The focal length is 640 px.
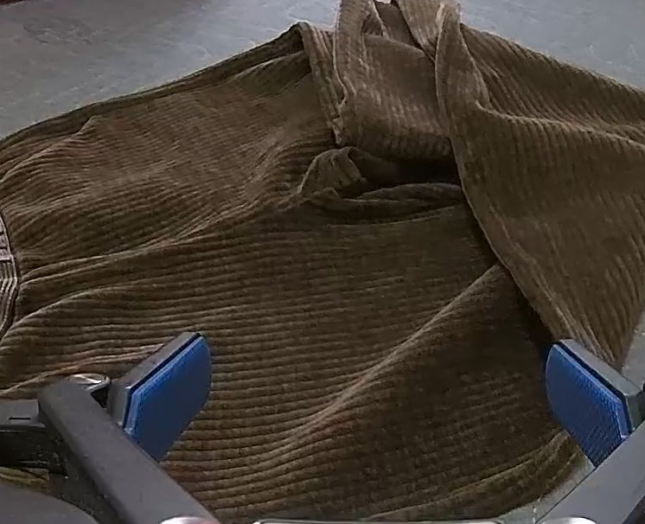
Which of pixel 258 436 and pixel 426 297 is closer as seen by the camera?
pixel 258 436

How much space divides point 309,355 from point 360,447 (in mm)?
72

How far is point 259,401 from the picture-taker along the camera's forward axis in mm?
353

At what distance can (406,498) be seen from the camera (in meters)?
0.31

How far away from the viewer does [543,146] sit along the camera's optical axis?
404 millimetres

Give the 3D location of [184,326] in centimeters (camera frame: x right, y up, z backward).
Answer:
(-8.5, -4.0, -39.3)

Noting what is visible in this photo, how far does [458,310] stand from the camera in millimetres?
361

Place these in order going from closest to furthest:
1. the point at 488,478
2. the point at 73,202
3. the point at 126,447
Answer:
the point at 126,447
the point at 488,478
the point at 73,202

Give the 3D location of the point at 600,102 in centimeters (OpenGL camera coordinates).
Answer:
(21.3, 12.1, -45.7)

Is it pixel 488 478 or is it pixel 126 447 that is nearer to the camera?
pixel 126 447

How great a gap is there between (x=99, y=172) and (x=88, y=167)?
1.3cm

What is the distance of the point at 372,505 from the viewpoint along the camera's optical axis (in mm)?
306

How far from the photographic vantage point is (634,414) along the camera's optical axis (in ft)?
0.30

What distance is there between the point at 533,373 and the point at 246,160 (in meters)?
0.27

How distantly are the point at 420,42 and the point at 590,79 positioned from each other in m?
0.15

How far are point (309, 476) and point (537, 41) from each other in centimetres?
51.7

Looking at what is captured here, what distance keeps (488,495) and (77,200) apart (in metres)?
0.35

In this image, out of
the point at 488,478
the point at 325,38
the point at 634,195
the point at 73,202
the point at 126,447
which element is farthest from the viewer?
the point at 325,38

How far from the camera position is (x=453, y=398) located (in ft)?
1.11

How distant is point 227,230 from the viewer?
430mm

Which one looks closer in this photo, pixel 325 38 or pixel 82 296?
pixel 82 296

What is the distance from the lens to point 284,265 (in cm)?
42.0

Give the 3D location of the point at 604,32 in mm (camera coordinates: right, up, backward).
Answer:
(312, 253, -641)
